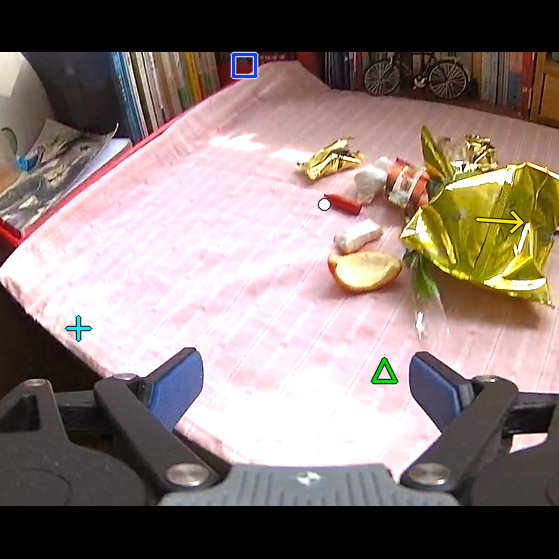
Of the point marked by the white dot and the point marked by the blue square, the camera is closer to the point marked by the white dot.
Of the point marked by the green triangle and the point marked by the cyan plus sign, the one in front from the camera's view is the point marked by the green triangle.
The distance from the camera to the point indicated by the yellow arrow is 317 millimeters.
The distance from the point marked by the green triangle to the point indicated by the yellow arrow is 178 millimeters.
